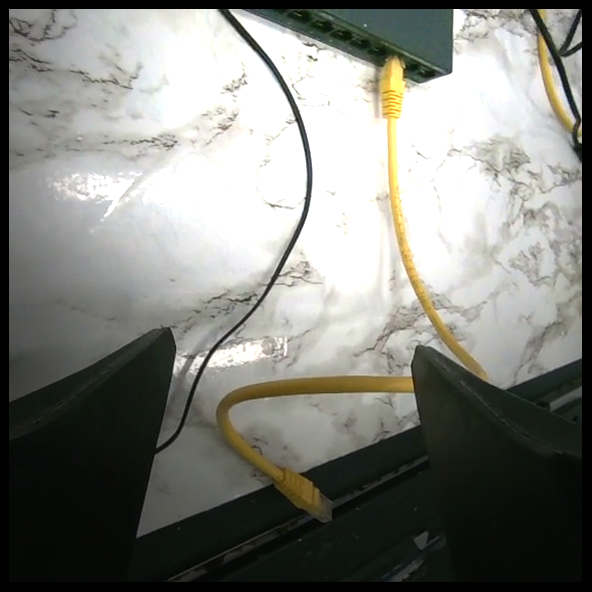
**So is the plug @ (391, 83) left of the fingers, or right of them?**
Right.

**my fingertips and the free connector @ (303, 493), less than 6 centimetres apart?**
No.

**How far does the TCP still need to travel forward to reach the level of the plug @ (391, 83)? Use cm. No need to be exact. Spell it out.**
Nineteen centimetres.

